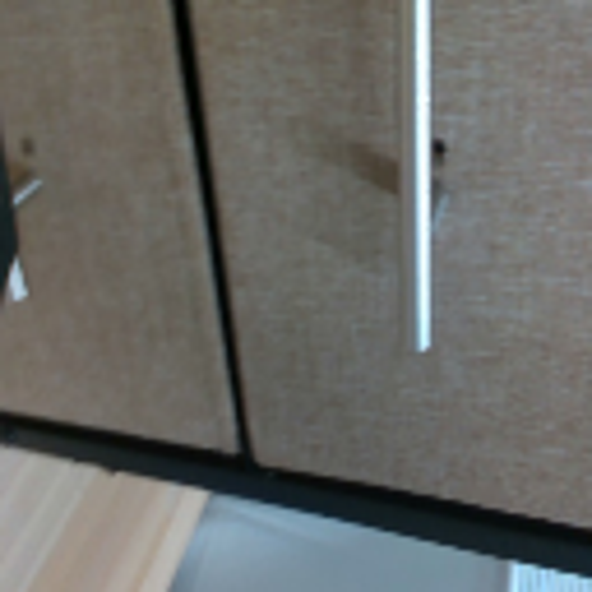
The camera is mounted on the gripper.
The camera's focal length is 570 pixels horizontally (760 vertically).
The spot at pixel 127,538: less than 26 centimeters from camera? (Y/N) N.
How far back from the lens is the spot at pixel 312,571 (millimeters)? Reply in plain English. In this image, the depth of the spot at pixel 312,571 is roughly 709 millimeters.
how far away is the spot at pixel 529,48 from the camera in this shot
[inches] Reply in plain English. From where the picture was taken, the spot at pixel 529,48 is about 8.4 inches away.
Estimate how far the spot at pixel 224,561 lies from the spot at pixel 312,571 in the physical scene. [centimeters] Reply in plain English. The spot at pixel 224,561 lies at a distance from the spot at pixel 312,571 of about 11.1 centimeters.
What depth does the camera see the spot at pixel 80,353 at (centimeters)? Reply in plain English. The spot at pixel 80,353 has a depth from the camera of 34.0 centimeters.
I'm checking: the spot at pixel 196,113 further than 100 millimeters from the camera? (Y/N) Y.
